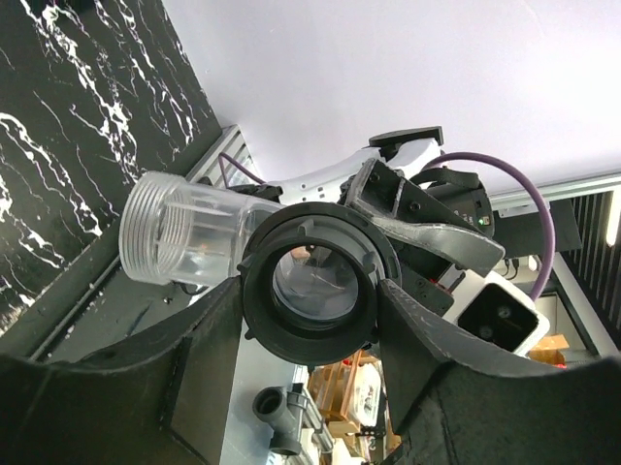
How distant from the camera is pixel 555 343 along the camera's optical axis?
11.619 ft

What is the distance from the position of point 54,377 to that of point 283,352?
4.26 inches

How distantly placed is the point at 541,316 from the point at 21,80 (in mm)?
483

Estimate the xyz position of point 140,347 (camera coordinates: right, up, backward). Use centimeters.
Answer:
(-3.6, -2.3, -7.8)

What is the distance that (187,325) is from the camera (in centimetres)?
9.3

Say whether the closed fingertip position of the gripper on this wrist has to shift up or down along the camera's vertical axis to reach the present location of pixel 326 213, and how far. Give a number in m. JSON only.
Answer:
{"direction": "up", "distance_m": 0.028}

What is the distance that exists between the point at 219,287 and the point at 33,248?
0.30 m

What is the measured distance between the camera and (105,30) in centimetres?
47.5

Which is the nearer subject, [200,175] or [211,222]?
[211,222]

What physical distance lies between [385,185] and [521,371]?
0.572ft

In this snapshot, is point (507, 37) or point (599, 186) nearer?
point (507, 37)

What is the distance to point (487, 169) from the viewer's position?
793 millimetres

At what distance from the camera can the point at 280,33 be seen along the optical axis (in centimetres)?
67.6

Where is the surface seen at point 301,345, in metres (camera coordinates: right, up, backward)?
(-0.004, -0.043, -0.149)

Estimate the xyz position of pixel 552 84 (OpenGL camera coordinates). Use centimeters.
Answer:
(43.4, 27.3, -67.4)

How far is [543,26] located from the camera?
623mm

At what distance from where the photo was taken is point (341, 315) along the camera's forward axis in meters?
0.16

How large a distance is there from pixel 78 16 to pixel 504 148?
2.425 ft

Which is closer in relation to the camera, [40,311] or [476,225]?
[476,225]

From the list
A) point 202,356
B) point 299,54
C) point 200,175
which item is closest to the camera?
point 202,356

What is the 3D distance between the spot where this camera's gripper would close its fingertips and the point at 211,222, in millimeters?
62

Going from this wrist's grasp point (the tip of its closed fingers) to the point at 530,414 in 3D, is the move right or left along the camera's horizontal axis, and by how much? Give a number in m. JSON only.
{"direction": "right", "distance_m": 0.031}

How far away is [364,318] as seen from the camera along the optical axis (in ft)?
0.47

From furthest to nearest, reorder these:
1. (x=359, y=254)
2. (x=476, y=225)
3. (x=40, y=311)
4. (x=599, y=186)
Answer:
(x=599, y=186) > (x=40, y=311) > (x=476, y=225) > (x=359, y=254)

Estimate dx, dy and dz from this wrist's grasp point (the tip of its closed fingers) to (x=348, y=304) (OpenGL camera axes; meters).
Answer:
(0.017, -0.009, -0.008)

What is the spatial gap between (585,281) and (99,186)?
494.6 cm

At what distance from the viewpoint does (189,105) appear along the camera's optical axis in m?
0.64
